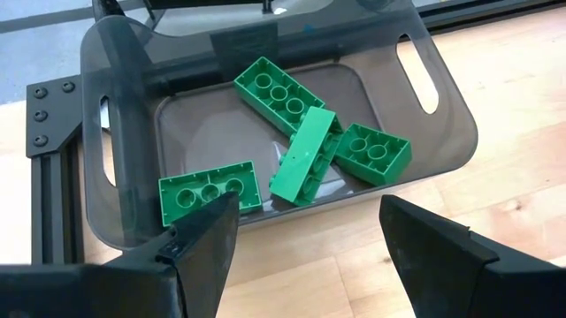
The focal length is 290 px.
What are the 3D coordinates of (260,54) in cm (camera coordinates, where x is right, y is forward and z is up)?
(-2.0, 22.4, 8.5)

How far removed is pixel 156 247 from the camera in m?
0.067

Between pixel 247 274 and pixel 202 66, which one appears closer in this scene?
pixel 247 274

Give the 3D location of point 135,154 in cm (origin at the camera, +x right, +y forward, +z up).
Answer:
(-10.5, 20.0, 0.6)

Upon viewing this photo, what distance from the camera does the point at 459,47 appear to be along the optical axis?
0.266 metres

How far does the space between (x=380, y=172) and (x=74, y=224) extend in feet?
0.705

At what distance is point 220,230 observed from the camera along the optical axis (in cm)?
8.5

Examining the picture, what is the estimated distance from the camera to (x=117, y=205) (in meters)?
0.166

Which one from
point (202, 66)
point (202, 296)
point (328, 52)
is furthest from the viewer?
point (328, 52)

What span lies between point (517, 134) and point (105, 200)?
11.98 inches

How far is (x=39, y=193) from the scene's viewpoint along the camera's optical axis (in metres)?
0.194

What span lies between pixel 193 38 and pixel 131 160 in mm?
94

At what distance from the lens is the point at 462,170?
0.741 feet

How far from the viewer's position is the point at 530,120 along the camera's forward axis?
24.2 cm

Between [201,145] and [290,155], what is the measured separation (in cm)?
8.1

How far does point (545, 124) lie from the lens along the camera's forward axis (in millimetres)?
241

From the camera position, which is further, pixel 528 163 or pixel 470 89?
pixel 470 89

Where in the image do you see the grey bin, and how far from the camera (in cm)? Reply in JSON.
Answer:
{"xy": [115, 106], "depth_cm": 19.2}
